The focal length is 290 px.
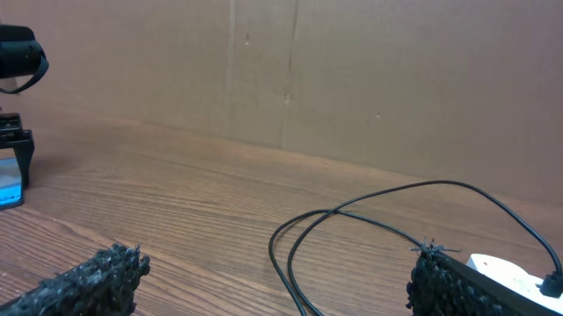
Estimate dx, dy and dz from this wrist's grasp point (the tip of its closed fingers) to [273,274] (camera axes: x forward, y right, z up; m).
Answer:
(0.237, -0.007, -0.102)

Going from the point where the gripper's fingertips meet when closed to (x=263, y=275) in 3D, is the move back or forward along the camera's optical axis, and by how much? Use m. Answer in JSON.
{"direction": "forward", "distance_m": 0.234}

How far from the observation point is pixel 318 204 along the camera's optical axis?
47.4cm

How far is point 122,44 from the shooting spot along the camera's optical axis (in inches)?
27.24

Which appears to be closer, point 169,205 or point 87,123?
point 169,205

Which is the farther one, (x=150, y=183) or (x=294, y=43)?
(x=294, y=43)

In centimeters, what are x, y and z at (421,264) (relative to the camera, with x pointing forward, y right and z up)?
(9.2, 4.6, -3.5)

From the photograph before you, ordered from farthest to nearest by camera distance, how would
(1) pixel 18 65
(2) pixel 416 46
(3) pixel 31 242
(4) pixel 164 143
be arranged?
(4) pixel 164 143 > (2) pixel 416 46 > (1) pixel 18 65 > (3) pixel 31 242

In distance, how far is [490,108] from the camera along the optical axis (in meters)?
0.520

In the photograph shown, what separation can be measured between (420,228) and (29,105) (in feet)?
3.297

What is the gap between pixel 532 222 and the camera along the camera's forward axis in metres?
0.483

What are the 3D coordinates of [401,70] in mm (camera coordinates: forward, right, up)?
(540, 233, 164)

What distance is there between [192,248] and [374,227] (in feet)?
0.864

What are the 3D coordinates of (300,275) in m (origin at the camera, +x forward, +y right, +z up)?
(0.334, 0.025, -0.139)

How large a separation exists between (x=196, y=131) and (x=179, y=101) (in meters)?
0.083

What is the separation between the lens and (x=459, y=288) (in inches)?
2.87

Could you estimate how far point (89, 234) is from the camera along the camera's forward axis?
358 millimetres

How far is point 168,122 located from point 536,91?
771 millimetres

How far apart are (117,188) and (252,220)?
0.754 ft

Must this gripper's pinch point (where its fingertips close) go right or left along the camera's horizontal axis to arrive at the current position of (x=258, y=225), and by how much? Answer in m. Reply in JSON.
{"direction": "left", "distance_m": 0.030}

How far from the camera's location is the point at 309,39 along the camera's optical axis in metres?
0.570

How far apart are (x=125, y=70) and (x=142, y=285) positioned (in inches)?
23.63

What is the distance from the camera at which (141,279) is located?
12.06 inches

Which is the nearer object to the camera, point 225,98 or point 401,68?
point 401,68

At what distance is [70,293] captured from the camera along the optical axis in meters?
0.064

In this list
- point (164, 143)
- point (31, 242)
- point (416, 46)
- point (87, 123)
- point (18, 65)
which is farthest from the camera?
point (87, 123)

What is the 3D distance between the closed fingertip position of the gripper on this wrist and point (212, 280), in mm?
254
